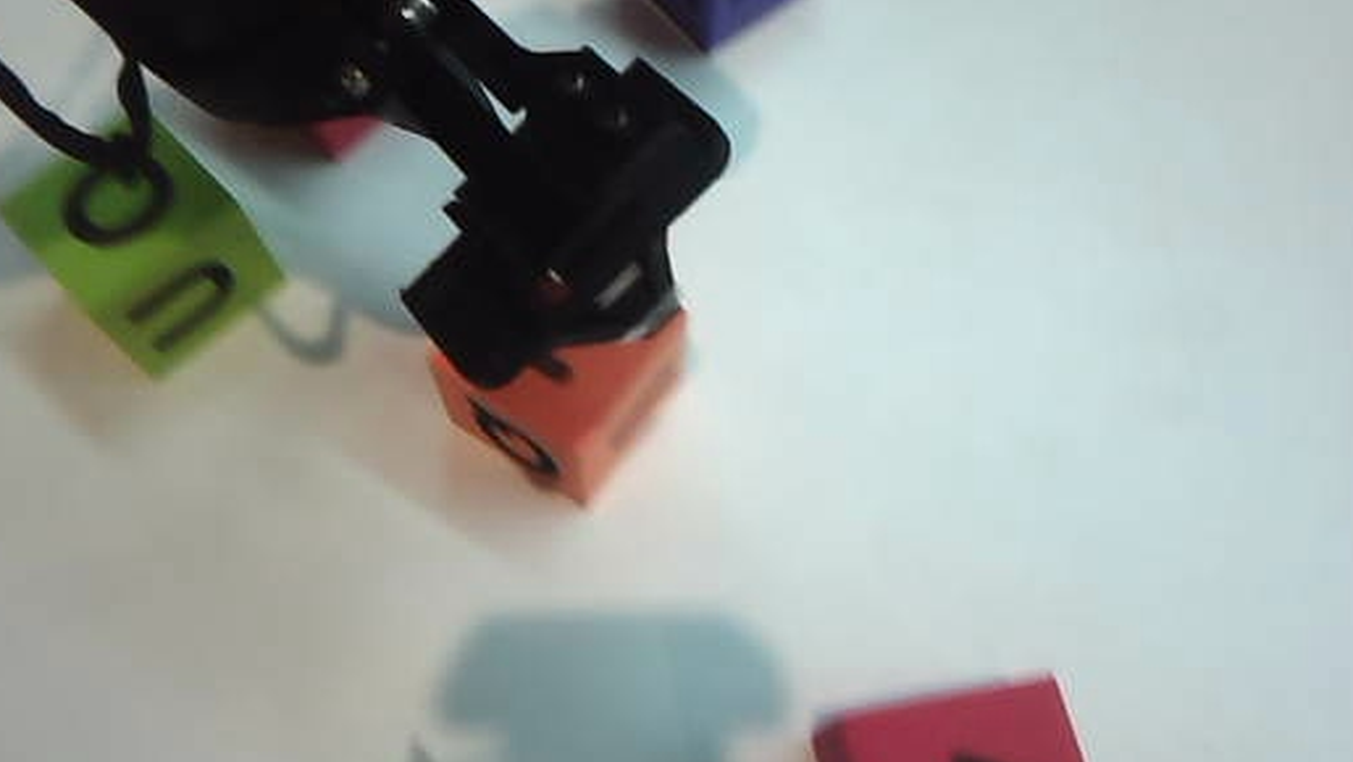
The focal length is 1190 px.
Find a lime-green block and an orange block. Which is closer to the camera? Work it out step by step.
Lime-green block: pixel (169, 282), depth ~ 34.1 cm
Orange block: pixel (566, 426), depth ~ 30.6 cm
Comparison: 30.6 < 34.1
Answer: orange block
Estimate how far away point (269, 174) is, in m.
0.401
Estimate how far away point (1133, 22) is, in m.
0.407
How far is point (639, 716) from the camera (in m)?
0.326
